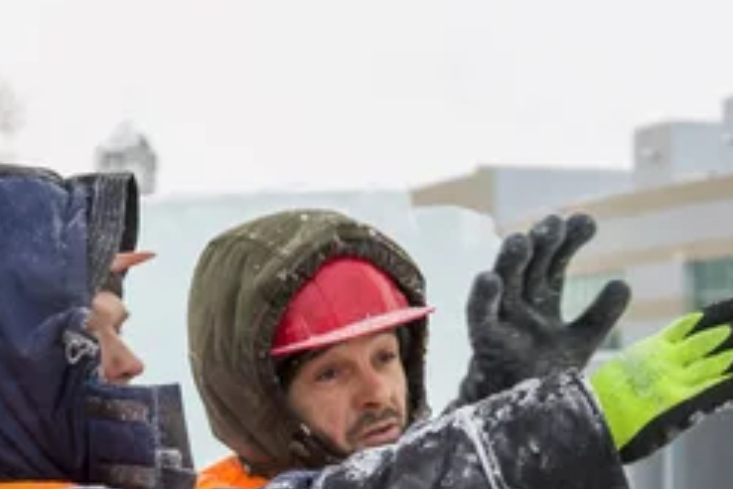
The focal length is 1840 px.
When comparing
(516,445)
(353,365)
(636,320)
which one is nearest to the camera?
(516,445)

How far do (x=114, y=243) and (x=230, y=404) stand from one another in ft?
1.43

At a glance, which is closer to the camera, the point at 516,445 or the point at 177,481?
the point at 516,445

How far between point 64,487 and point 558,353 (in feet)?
3.18

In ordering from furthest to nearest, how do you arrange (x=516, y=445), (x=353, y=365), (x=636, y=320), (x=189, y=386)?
(x=636, y=320), (x=189, y=386), (x=353, y=365), (x=516, y=445)

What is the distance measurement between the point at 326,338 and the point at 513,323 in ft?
1.57

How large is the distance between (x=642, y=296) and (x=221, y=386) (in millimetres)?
34462

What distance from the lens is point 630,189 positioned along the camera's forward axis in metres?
37.9

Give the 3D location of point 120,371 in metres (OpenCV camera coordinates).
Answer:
(-0.22, 0.12, 1.67)

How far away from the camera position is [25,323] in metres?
1.53

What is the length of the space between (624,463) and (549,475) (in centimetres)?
6

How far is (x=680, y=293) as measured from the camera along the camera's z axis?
35610 mm

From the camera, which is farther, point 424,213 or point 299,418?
point 424,213

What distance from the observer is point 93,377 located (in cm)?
158

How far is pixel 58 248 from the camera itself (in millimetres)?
1560

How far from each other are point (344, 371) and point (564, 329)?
444 mm

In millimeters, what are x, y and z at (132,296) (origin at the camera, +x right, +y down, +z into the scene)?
(-874, 196, 6893)

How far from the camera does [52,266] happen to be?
1.55 m

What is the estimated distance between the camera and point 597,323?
7.53ft

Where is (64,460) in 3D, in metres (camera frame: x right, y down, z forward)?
(-0.26, 0.19, 1.59)

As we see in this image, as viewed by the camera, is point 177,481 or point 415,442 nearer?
point 415,442

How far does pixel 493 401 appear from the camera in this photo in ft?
4.60

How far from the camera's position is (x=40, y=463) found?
5.16ft
